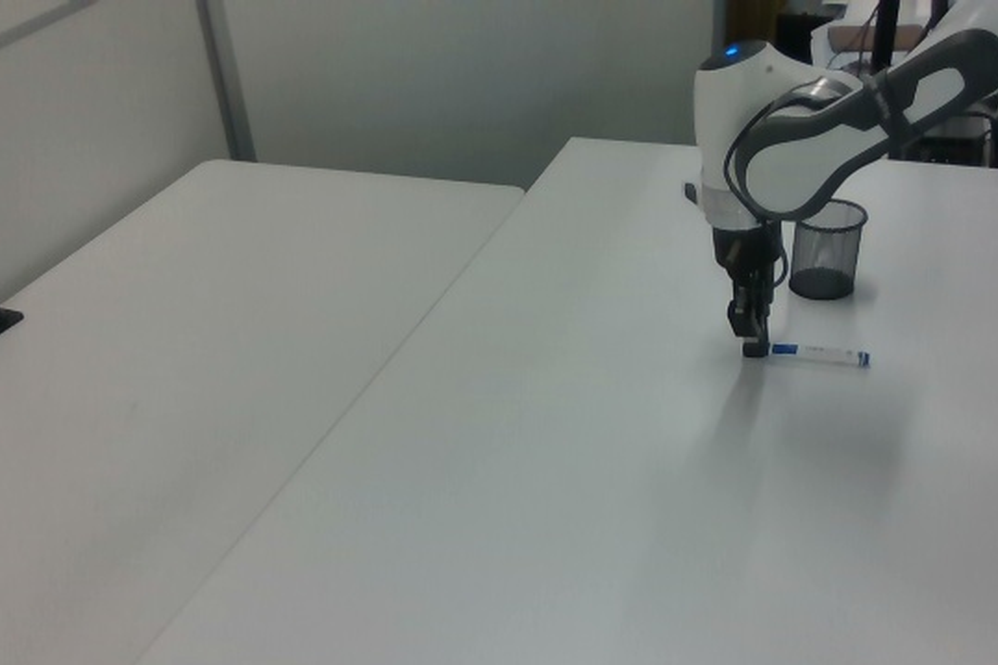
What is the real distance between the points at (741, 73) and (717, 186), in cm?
12.3
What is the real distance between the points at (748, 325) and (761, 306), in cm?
3.4
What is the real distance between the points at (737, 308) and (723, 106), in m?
0.226
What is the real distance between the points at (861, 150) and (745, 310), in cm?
26.6
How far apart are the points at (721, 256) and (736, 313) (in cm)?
6.6
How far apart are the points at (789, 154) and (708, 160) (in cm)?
15.9
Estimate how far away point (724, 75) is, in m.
1.114
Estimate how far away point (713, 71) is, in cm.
112.1
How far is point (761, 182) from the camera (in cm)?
106.0
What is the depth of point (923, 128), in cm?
98.3
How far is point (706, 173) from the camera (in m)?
1.198
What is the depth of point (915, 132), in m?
0.987
